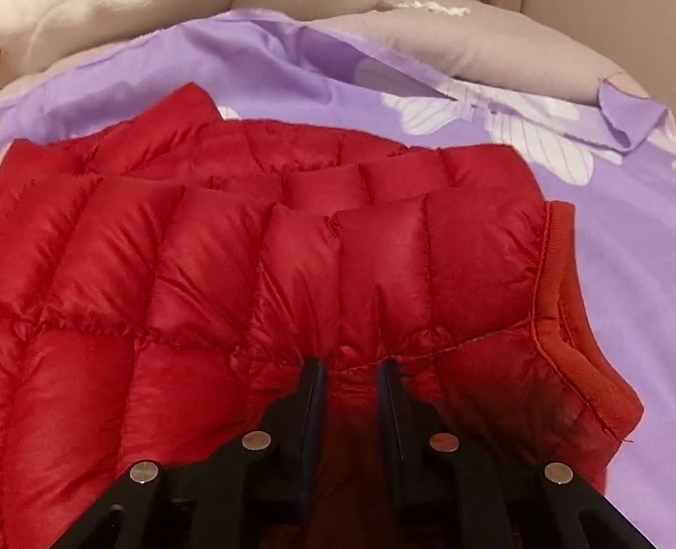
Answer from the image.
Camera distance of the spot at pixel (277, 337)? 11.9 centimeters
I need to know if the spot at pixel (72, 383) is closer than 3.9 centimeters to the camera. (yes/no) no
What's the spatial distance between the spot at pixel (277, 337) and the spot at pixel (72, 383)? 7.1 centimeters
